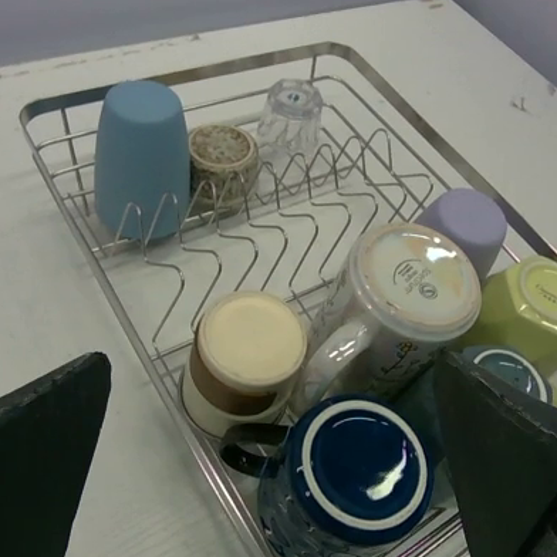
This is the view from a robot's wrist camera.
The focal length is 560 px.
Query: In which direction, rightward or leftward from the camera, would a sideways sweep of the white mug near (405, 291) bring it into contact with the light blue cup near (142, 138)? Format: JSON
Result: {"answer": "leftward"}
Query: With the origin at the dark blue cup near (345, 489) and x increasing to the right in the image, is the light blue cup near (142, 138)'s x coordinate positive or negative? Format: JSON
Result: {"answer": "negative"}
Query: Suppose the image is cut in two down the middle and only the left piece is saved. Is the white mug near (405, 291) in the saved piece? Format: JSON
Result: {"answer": "no"}
